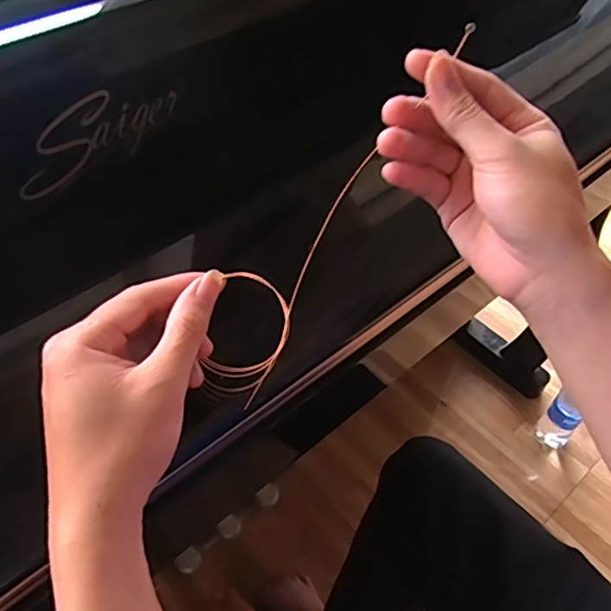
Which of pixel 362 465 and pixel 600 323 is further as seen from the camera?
pixel 362 465

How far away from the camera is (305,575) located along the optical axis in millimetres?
982

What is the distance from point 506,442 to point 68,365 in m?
1.07

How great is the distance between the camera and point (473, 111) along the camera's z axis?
29.2cm

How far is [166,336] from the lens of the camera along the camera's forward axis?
0.27 m

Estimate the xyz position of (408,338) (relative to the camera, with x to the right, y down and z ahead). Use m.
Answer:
(0.237, 0.076, 1.282)

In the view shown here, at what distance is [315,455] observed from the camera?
111.4 cm

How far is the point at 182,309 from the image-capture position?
280mm

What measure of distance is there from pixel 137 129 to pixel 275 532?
2.722 feet

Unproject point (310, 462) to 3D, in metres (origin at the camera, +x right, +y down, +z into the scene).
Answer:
(0.009, 0.310, 1.104)

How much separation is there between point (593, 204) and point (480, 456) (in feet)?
3.19

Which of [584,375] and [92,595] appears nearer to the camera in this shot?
[92,595]

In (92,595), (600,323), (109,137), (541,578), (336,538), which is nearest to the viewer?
(92,595)

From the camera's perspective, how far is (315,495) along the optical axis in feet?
3.52

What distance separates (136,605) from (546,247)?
25.8cm

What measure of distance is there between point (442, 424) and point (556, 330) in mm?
917

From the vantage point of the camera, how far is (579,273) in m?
0.28

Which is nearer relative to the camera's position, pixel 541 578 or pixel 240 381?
pixel 240 381

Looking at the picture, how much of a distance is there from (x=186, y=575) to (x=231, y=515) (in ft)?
0.40

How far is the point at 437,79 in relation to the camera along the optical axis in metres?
0.29

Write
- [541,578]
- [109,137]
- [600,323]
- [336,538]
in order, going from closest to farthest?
1. [600,323]
2. [109,137]
3. [541,578]
4. [336,538]

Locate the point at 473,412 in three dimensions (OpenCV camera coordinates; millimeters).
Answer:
(358, 229, 1191)

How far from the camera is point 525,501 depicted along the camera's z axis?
3.525 ft
